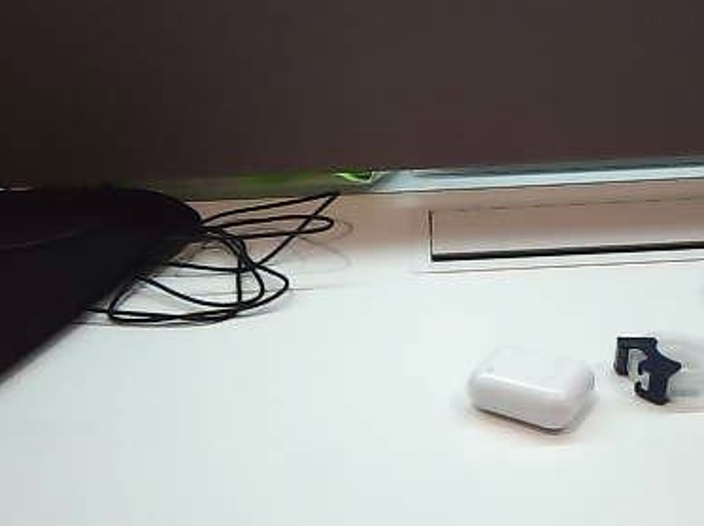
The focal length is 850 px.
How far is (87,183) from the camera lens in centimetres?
74.1

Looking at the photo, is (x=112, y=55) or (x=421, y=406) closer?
(x=421, y=406)

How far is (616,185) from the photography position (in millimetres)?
664

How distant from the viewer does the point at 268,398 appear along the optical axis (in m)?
0.432

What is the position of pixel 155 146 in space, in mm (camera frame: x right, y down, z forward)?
(-156, -93, 719)

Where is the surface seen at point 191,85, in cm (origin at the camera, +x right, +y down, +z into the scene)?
(-12.3, -13.7, 69.2)

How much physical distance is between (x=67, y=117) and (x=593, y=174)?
16.72 inches

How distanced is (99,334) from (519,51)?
14.45 inches

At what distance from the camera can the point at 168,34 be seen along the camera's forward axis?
2.222 ft

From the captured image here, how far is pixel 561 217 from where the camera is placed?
616 millimetres

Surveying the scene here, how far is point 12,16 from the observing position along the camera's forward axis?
684mm

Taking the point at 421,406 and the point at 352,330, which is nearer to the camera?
the point at 421,406

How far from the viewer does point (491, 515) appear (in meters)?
0.338

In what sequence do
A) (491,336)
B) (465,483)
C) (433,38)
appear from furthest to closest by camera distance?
(433,38), (491,336), (465,483)

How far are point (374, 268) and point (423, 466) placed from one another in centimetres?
20.9

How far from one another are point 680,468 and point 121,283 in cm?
34.5

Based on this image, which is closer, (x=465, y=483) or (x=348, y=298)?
(x=465, y=483)

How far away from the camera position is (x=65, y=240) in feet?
1.883

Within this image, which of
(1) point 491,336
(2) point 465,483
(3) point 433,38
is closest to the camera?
(2) point 465,483

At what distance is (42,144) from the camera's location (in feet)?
2.392

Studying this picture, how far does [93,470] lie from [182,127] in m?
0.375

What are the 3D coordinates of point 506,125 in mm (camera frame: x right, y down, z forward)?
(123, -110, 678)

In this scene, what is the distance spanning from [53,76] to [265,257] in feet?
0.809
